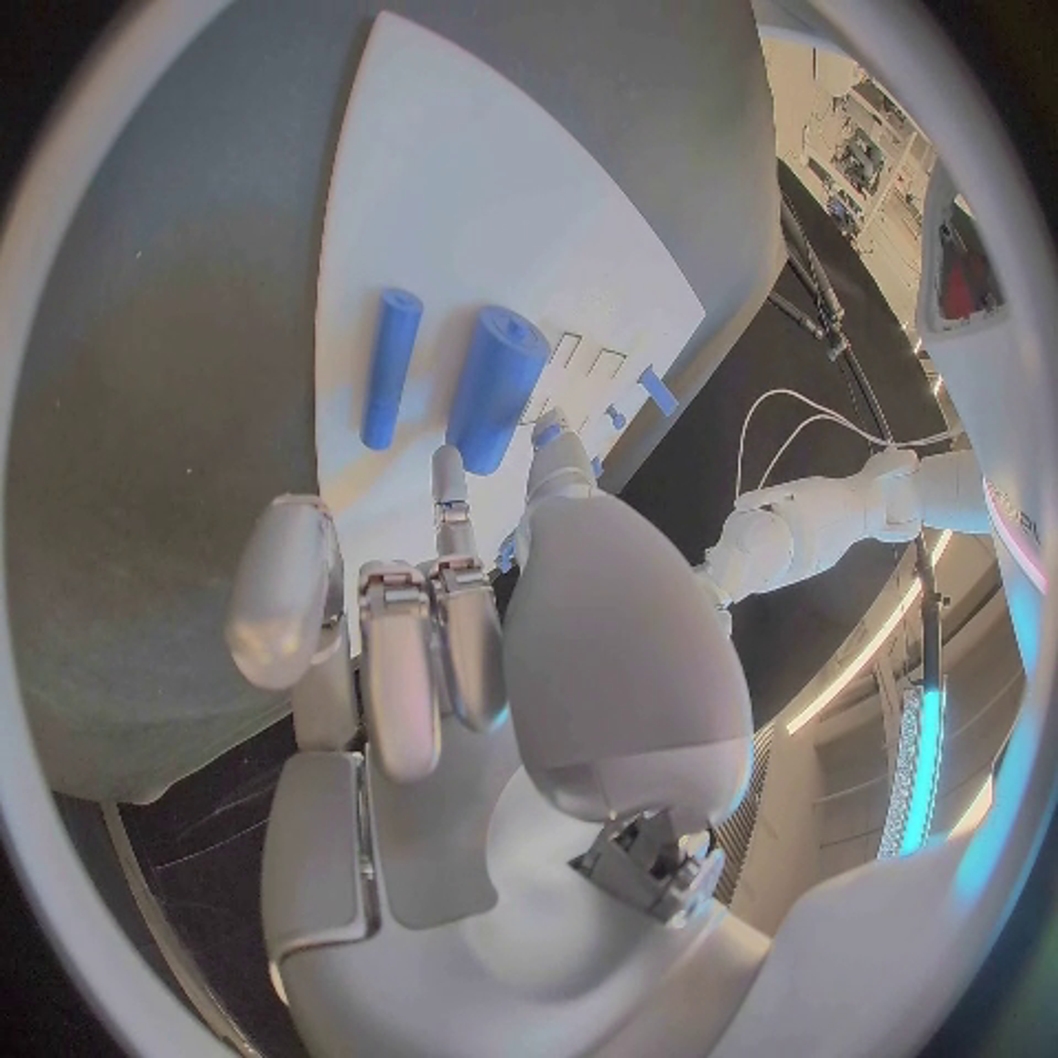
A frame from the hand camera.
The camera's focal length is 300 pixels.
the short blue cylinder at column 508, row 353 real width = 3 cm
